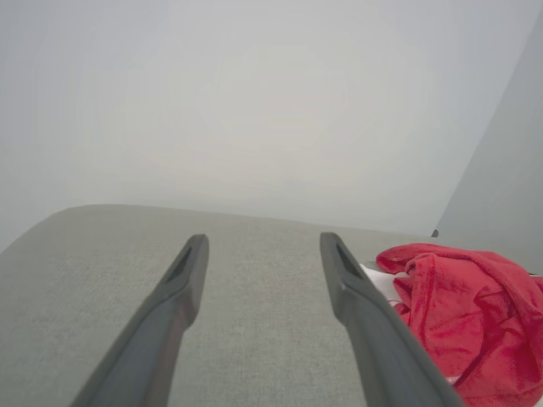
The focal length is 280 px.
**Let me know the depth of the garment at [480, 318].
a) 90.0 cm
b) 13.4 cm
c) 25.3 cm
d) 47.7 cm**
c

**Which of these two is further from the camera: the point at [241, 314], the point at [436, 286]?
a) the point at [241, 314]
b) the point at [436, 286]**
a

**Is the point at [271, 51] set back farther from the camera than the point at [441, 174]?
a) Yes
b) No**
b

**Range to the point at [180, 201]?
a) 139.1 cm
b) 277.4 cm
c) 69.8 cm**
c

**please estimate depth for the point at [257, 390]
a) 49.1 cm
b) 22.7 cm**
b

**I want to know how far the point at [456, 67] is from the camera.
a) 32.3 cm
b) 61.2 cm**
b

**If you stretched a string from the point at [456, 67] straight to the garment at [480, 318], how long would it be?
a) 57.8 cm
b) 90.0 cm
c) 37.0 cm**
a

